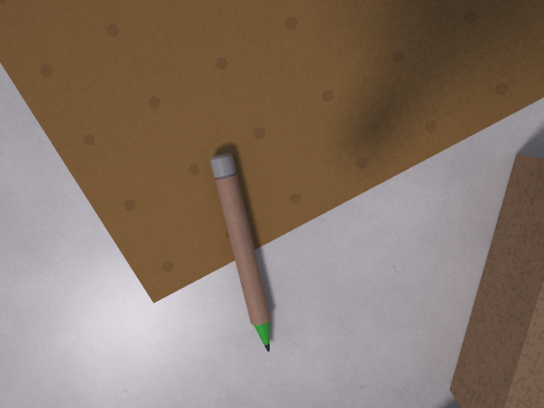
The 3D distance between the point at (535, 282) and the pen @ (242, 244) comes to 0.129 m.
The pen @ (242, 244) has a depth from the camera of 0.236 m.
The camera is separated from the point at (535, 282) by 0.206 m.
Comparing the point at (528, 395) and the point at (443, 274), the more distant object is the point at (443, 274).
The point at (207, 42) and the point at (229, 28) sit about 0.012 m from each other.
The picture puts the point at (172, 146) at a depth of 0.237 m.
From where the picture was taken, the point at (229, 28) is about 0.226 m away.
